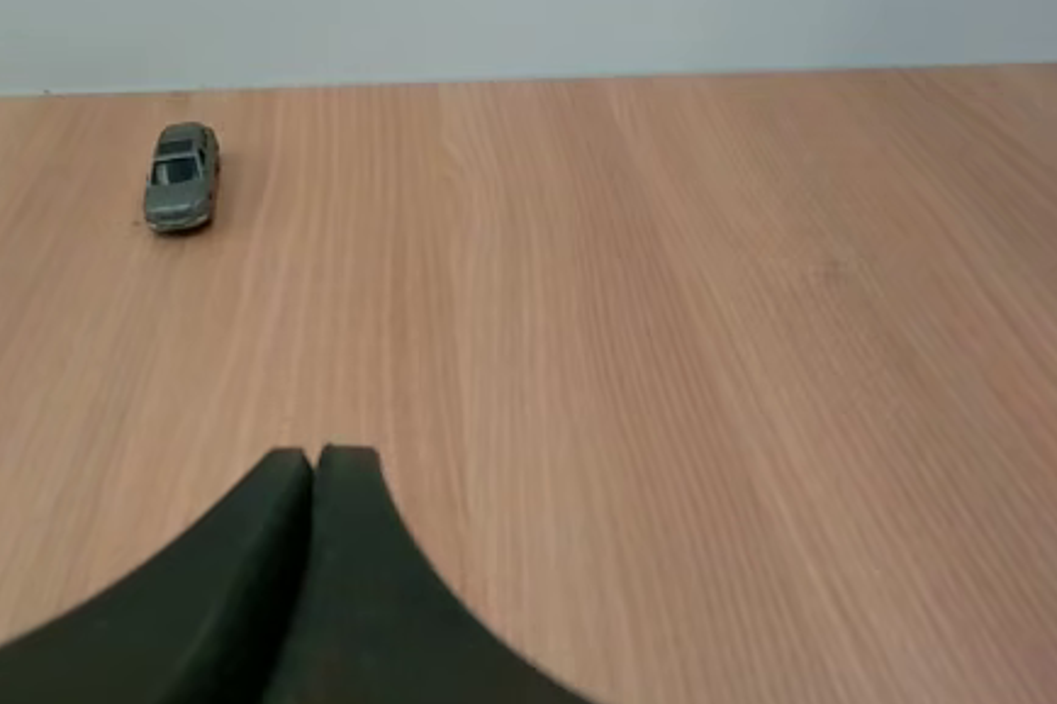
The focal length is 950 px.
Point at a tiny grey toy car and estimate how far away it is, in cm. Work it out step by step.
Position in the image: (183, 171)
Edge pixels: (149, 176), (217, 176)
Apparent span = 217 - 149 = 68 px
Physical span ~ 2.7 cm
Depth = focal length * physical span / apparent span = 950 * 2.7 / 68 = 37.7 cm
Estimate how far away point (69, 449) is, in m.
0.288
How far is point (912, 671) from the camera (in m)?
0.224
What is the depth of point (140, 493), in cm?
27.4
